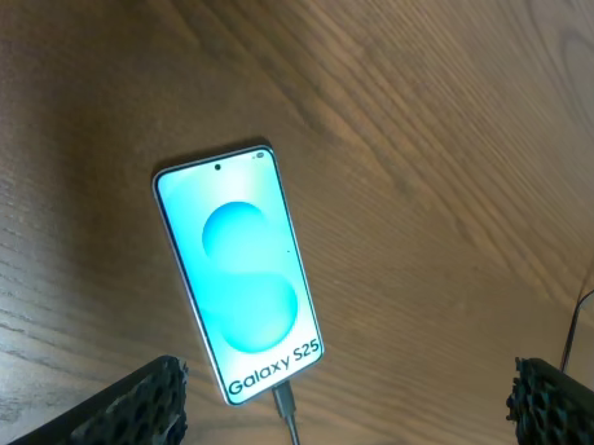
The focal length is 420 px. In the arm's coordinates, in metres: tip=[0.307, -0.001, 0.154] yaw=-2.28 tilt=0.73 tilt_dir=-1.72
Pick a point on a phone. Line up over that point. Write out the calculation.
Phone: at (219, 193)
Going straight down, the gripper lands at: (161, 272)
Offset right in the picture: about 0.029 m
Offset up in the picture: about 0.042 m
Picture right, in the arm's axes = (cos(yaw), sin(yaw)) = (cos(-2.28), sin(-2.28)) = (-0.651, -0.759)
Picture up, in the arm's axes = (-sin(yaw), cos(yaw)) = (0.759, -0.651)
Move = offset right * picture right + offset up * picture up = 0.029 * (-0.651, -0.759) + 0.042 * (0.759, -0.651) = (0.013, -0.049) m
Goal = tip + move = (0.307, -0.001) + (0.013, -0.049) = (0.320, -0.050) m
Length of the move = sqrt(0.013^2 + (-0.049)^2) = 0.051 m
Lined up before the move (within 0.02 m)? 0.051 >= 0.02, so no
